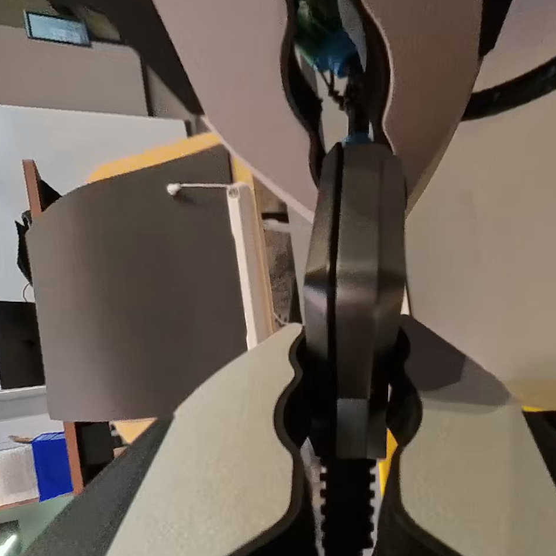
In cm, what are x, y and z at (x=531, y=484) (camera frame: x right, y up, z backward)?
(4.2, -3.4, -6.7)

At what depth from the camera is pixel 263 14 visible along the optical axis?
0.11 meters

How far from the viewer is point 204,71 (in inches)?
4.56

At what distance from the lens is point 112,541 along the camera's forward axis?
6.7 centimetres

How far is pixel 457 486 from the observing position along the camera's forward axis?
6.8cm

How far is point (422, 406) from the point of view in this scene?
8.8 cm

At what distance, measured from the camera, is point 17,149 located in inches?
187.19

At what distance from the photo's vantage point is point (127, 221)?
0.61 meters

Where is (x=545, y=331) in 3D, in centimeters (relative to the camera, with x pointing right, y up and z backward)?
(21.2, -4.3, -34.3)

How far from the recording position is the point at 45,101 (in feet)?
18.69

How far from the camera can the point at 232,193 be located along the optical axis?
0.52 m
